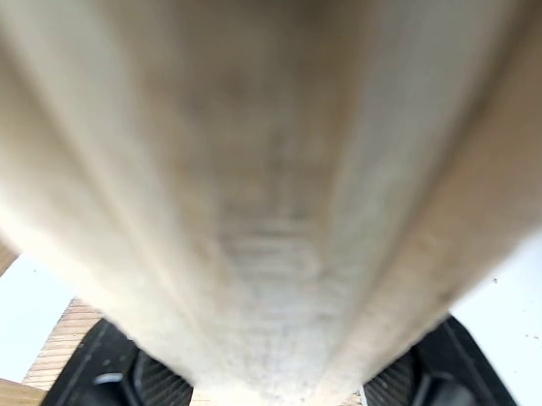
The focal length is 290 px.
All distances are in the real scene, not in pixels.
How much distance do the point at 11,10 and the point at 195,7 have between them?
2.6cm

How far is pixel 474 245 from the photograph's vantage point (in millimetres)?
51

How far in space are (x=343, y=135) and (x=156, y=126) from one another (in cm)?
2.7

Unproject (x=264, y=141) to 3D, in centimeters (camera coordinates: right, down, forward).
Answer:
(-0.1, -0.9, 4.3)

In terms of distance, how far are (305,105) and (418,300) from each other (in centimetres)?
4.1

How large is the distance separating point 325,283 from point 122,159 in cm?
4.0

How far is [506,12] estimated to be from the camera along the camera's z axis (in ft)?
0.131

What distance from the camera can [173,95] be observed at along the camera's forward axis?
0.040 meters

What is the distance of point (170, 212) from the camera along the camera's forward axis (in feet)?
0.164

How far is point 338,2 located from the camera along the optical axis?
0.041 meters

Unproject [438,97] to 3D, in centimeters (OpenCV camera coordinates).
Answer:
(2.3, -1.4, 4.2)

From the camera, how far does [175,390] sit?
64 millimetres

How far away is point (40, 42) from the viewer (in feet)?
0.136

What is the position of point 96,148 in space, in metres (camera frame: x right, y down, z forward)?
(-0.027, -0.008, 0.047)

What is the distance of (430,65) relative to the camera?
4.0 cm

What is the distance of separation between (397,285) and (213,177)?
0.038 meters

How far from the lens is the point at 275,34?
0.135 feet
